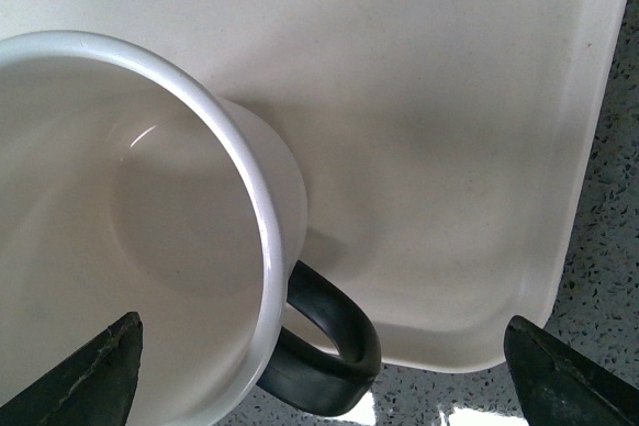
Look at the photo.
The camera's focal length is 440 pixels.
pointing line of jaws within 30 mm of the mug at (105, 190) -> No.
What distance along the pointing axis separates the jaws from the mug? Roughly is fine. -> 85 mm.
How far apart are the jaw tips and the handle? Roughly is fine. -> 16 mm.
